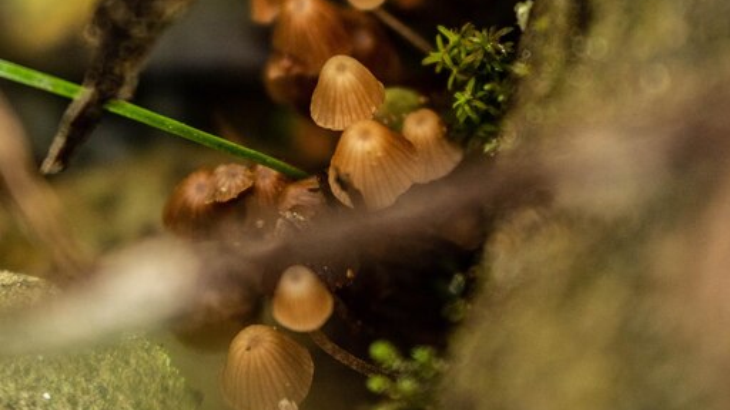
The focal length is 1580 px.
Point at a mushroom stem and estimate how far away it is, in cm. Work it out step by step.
Position in the image: (344, 355)
Edge pixels: (308, 333), (379, 375)
Apparent size = sqrt((379 - 308)^2 + (375 - 333)^2) = 82 px
Physical size ≈ 1.0 cm
Depth = focal length * physical size / apparent size = 1580 * 1.0 / 82 = 19.3 cm
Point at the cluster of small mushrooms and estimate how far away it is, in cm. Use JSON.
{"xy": [340, 106], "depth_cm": 19.7}
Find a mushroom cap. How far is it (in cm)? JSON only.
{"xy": [265, 373], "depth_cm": 19.0}
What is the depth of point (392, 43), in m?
0.23
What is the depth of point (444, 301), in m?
0.20
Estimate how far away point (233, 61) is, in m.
0.23
